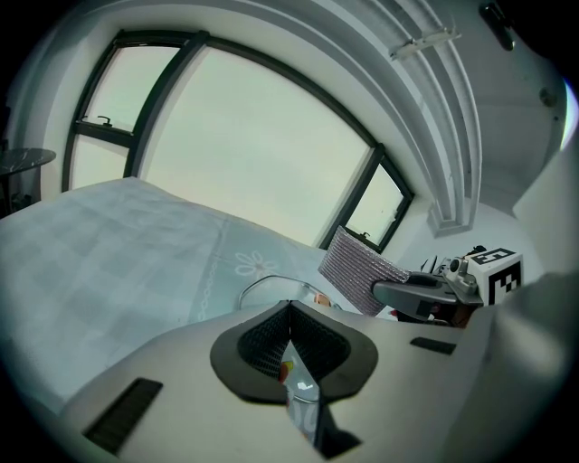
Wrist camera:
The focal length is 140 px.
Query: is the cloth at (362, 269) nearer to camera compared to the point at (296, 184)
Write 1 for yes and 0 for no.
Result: 1
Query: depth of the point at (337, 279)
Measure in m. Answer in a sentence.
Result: I'd say 0.203 meters.
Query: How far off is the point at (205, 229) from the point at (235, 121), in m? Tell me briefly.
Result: About 0.793 meters.
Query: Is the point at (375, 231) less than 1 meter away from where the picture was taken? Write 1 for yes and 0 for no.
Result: 0
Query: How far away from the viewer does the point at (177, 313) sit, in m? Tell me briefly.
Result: About 0.156 meters.
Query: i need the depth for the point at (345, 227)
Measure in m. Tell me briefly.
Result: Roughly 1.236 meters from the viewpoint.
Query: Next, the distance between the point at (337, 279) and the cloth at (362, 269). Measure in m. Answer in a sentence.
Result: It's about 0.044 meters.
